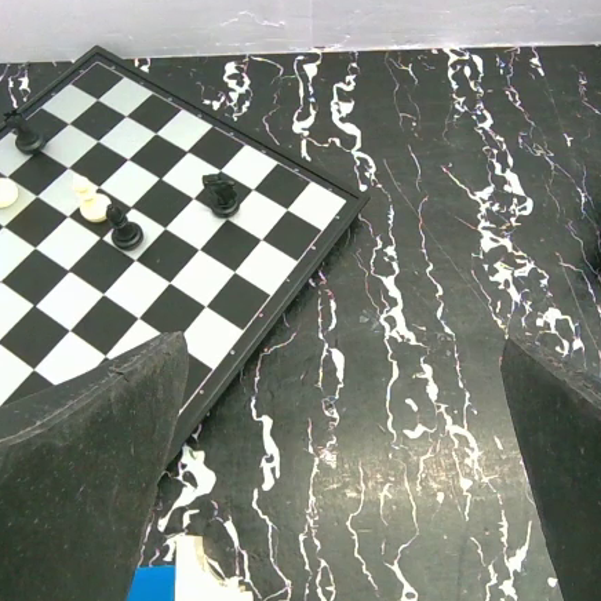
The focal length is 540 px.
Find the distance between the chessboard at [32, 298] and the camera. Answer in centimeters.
40.7 cm
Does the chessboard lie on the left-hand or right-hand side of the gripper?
left
